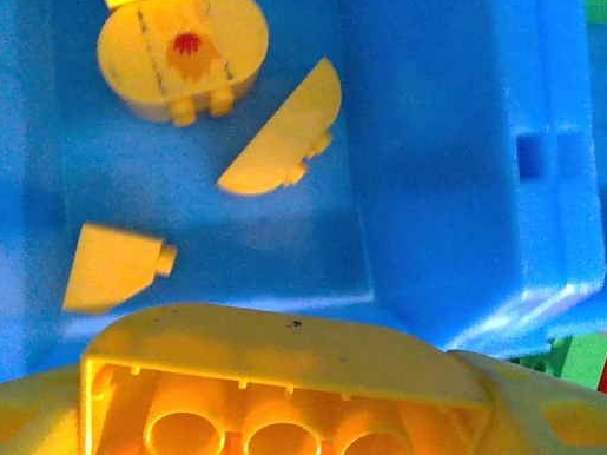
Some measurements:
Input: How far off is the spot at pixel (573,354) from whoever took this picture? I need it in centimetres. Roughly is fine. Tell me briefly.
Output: The depth of the spot at pixel (573,354) is 21cm.
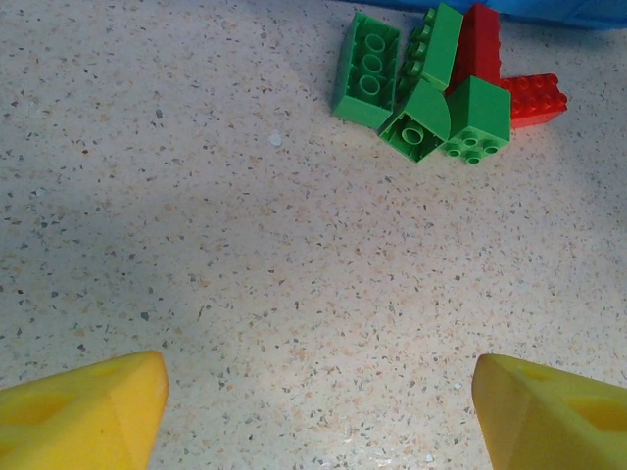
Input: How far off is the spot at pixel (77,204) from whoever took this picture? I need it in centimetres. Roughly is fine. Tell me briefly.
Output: The depth of the spot at pixel (77,204) is 18cm.
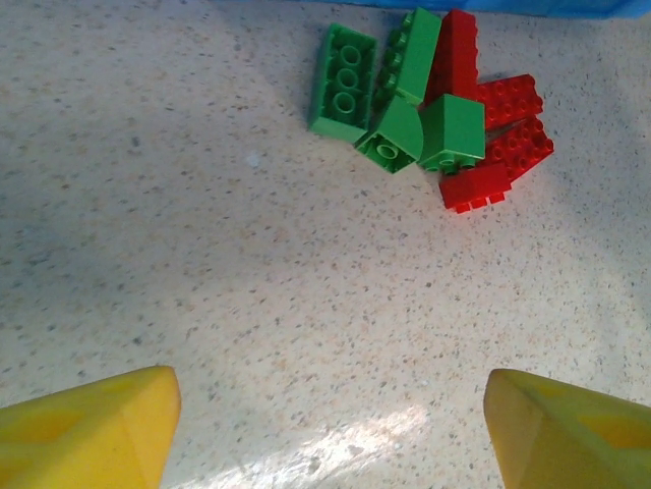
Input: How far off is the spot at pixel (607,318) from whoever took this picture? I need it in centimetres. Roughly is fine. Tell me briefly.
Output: The depth of the spot at pixel (607,318) is 32cm.
